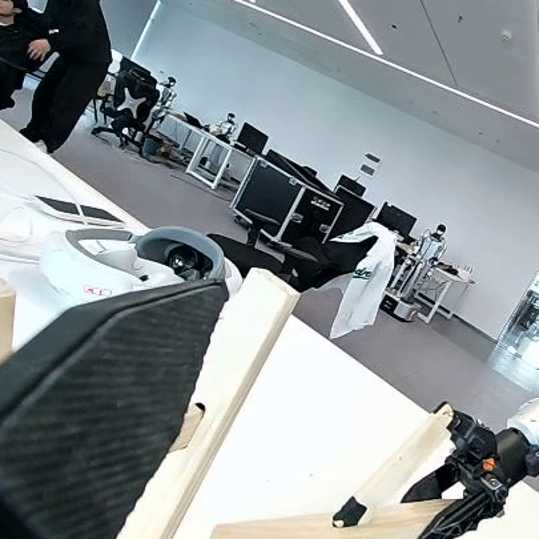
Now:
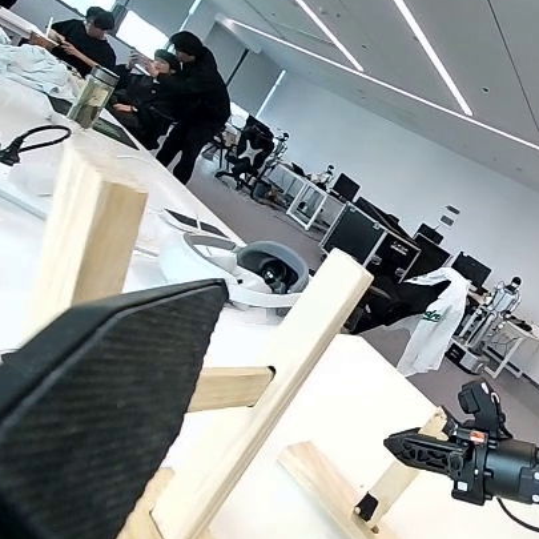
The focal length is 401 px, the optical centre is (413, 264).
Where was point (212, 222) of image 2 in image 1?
[96, 204]
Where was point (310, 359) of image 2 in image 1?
[243, 392]
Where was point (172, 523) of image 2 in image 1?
out of view
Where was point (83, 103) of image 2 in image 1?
out of view
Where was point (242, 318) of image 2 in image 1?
hidden
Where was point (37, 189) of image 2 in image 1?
out of view
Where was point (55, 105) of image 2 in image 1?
out of view
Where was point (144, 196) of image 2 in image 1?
[8, 298]
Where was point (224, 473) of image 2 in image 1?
[165, 523]
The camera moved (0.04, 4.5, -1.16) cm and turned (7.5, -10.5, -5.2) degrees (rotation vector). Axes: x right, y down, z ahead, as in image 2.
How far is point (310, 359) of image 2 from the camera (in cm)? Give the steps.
Same point in image 1: (243, 392)
Lens distortion: small
With the camera's turn undone = (243, 392) rotated by (-7.5, 10.5, 5.2) degrees = (306, 430)
Parallax in y = 430 - 359 = 71 px
Pixels from centre = 430 - 264 = 166 px
Depth = (focal length · move down - pixels from centre · move ahead) / parallax = (401 · 4.5 - 166 · (-1.16)) / 71 = (1804.5 - (-192.56)) / 71 = 1997.06 / 71 = 28.1 cm
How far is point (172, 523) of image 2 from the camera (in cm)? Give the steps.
Same point in image 1: out of view, so can't triangulate
Estimated depth ≈ 26.9 cm
